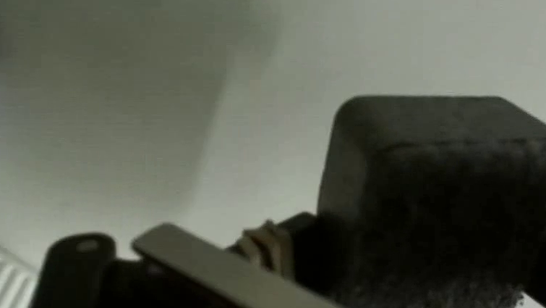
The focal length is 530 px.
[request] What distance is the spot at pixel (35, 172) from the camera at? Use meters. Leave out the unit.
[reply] 0.215
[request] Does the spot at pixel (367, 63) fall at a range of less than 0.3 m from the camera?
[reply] yes
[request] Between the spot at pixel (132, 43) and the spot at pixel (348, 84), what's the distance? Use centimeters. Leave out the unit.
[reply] 7.4
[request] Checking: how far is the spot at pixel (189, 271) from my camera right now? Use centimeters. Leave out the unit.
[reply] 10.3
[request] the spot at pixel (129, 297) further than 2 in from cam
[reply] yes
